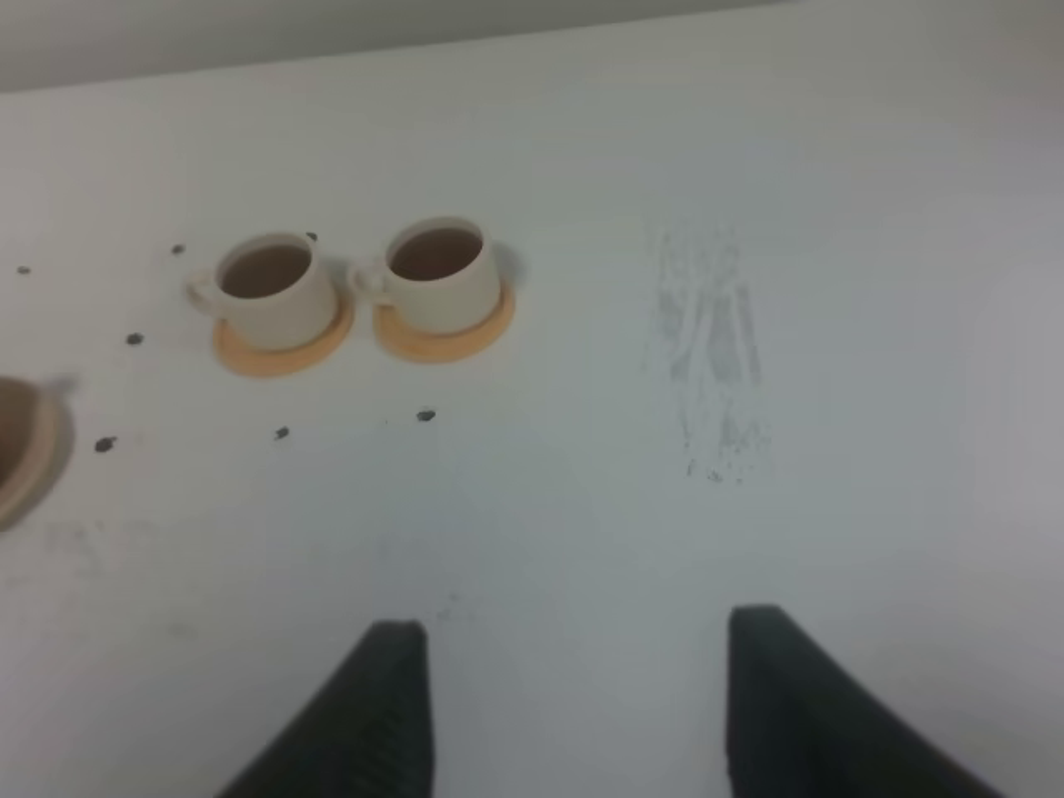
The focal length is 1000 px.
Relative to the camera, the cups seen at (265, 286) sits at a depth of 51.9 centimeters.
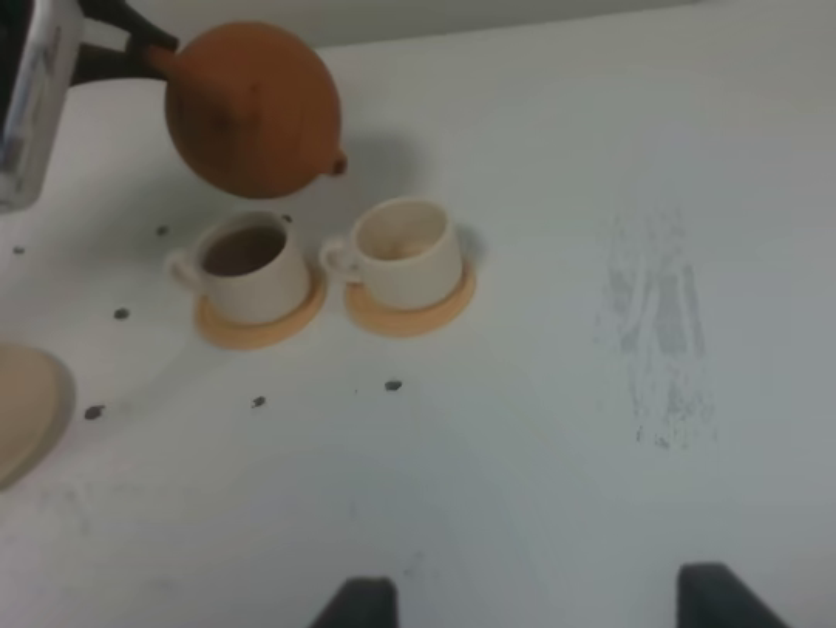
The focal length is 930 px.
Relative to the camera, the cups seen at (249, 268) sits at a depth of 52.0 centimeters.
